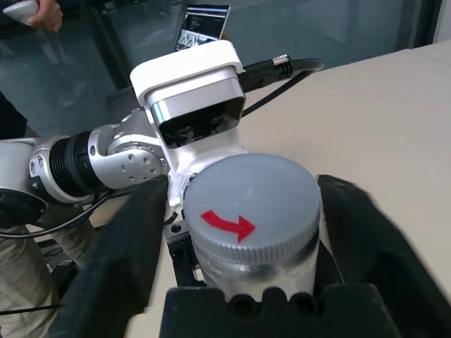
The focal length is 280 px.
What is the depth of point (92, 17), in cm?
98.2
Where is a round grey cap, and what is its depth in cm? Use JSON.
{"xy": [252, 204], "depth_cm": 10.5}
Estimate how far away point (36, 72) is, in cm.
109.1
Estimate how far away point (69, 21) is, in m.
1.007
